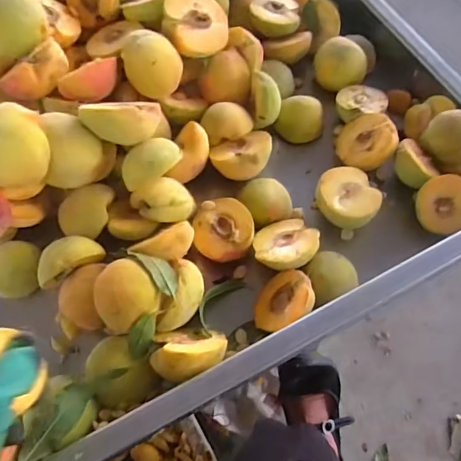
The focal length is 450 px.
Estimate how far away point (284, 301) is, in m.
0.39
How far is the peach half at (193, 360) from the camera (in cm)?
37.3
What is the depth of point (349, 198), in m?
0.44
